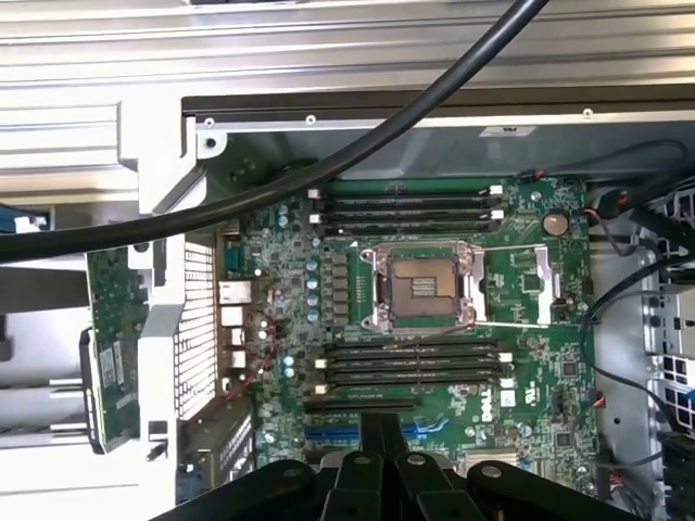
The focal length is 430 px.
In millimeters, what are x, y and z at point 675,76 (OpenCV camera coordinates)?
(291, -167, 374)

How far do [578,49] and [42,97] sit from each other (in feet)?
1.596

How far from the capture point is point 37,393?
36.5 cm

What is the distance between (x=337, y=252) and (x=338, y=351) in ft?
0.269

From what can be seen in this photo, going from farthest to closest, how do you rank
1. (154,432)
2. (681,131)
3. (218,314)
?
(218,314) → (681,131) → (154,432)

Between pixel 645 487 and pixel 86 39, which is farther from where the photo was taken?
pixel 86 39

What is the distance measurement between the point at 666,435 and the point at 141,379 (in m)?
0.356

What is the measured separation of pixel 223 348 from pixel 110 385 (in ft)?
0.267

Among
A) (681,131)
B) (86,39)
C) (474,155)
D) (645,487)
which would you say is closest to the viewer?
(681,131)

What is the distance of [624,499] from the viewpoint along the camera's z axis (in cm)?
34.9

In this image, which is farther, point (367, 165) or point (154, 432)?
point (367, 165)

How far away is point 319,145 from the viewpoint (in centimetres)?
25.8

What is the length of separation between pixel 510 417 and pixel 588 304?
115mm

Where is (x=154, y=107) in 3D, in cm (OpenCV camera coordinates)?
(-9.5, -7.8, 21.0)

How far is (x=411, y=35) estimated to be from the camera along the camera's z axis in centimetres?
38.5

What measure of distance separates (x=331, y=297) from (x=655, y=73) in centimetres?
34.8

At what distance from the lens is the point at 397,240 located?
360 mm

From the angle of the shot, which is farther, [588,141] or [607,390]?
[607,390]

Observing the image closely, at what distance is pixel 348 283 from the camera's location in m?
0.358

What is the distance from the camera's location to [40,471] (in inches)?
14.71

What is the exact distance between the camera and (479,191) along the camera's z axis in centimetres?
35.9

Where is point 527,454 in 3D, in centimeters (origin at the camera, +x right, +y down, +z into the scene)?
(15.0, 15.7, 35.2)

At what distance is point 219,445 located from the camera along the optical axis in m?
0.259
